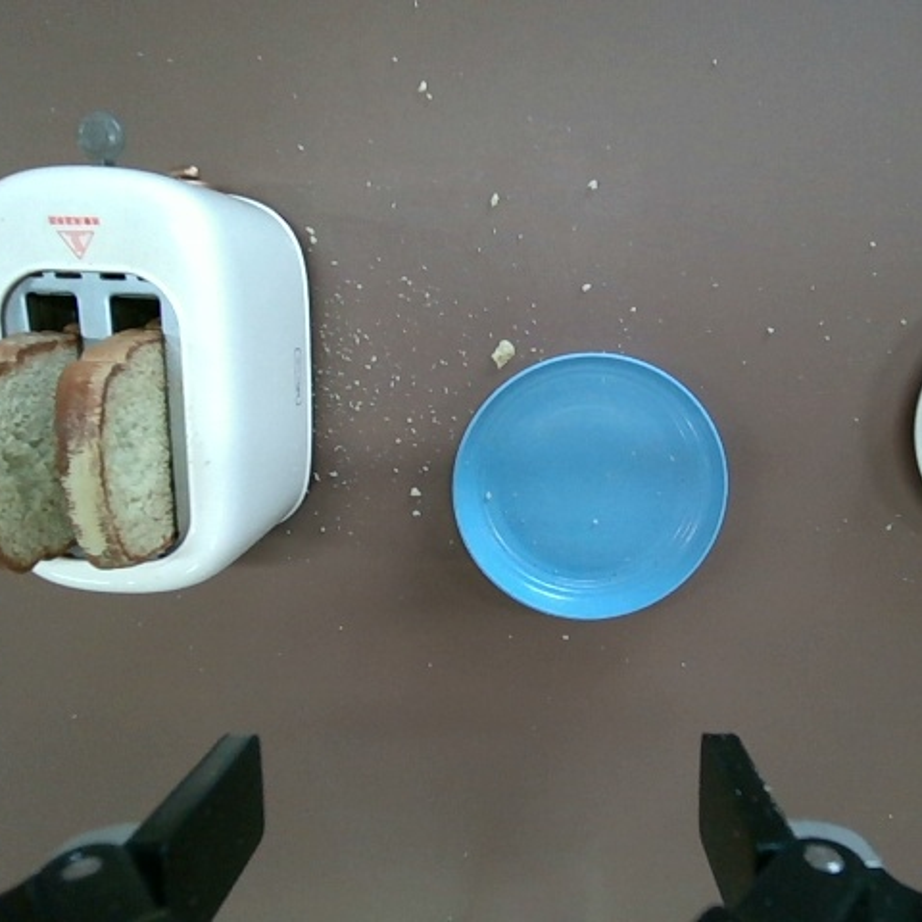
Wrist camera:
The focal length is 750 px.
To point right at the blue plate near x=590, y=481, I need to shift fifty-four millimetres right and nineteen millimetres up.
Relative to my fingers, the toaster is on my left.
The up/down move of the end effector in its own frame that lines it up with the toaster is one hundred fifty-one millimetres up.
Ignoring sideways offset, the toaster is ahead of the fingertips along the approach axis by two hundred ten millimetres.
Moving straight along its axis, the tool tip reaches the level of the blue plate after three hundred ninety-four millimetres.
